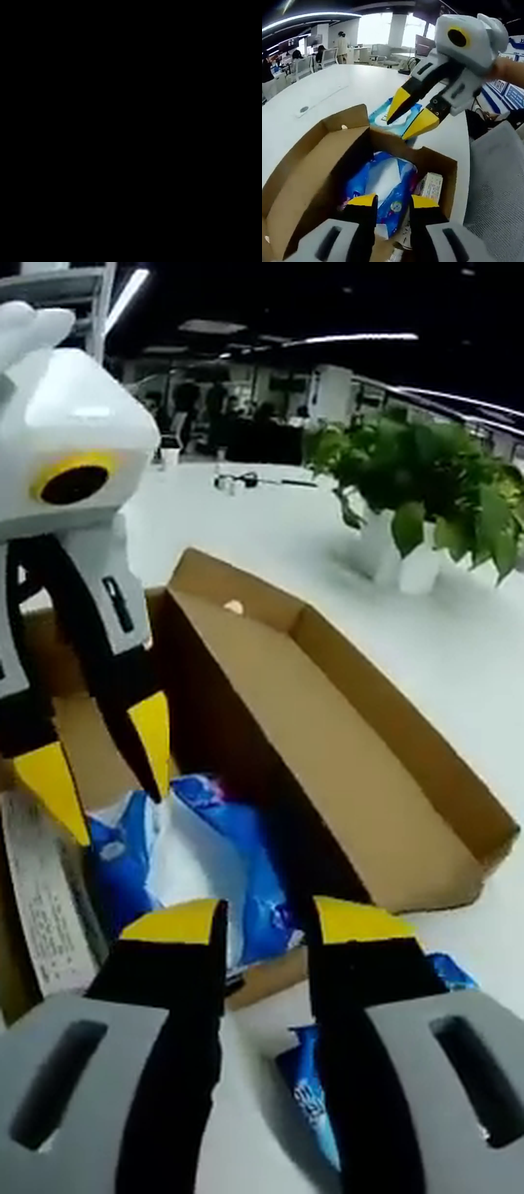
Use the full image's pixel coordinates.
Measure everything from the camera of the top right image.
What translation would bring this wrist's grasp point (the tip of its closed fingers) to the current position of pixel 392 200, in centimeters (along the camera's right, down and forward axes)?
(0.1, 2.9, 1.4)

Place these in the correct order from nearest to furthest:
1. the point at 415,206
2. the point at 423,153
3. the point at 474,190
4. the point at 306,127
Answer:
the point at 415,206 → the point at 423,153 → the point at 474,190 → the point at 306,127

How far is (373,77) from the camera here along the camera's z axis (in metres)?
0.623

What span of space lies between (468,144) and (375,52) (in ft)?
14.361

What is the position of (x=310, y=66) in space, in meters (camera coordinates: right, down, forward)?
(-1.756, -1.459, 1.721)

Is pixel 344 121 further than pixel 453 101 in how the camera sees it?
Yes

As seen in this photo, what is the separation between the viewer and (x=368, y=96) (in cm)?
43.9

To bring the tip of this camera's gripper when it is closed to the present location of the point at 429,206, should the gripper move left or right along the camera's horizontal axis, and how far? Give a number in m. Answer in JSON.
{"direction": "right", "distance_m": 0.032}

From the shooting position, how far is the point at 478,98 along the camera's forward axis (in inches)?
101.05

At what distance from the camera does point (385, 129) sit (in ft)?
0.831

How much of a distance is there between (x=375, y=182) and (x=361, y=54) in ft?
15.509

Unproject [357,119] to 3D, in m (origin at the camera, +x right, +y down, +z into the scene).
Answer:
(-0.064, -0.021, 0.198)

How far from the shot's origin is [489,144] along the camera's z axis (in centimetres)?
24.9

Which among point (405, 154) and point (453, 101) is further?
point (405, 154)

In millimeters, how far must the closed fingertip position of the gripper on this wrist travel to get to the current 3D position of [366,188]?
46

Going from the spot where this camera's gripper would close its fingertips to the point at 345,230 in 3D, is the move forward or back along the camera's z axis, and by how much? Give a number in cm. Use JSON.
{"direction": "back", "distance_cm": 7.7}

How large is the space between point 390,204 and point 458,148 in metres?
0.257

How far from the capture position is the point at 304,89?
49.2cm

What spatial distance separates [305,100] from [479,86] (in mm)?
589

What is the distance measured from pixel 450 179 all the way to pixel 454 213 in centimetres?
10.2

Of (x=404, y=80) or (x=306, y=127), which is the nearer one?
(x=306, y=127)

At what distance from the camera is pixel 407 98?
0.134 meters

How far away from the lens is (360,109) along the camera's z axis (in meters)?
0.189

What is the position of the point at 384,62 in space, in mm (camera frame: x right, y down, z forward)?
(-212, -1708, 2517)

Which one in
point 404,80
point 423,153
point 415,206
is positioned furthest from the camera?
point 404,80

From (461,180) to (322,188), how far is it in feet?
0.911

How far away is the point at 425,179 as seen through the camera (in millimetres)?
156
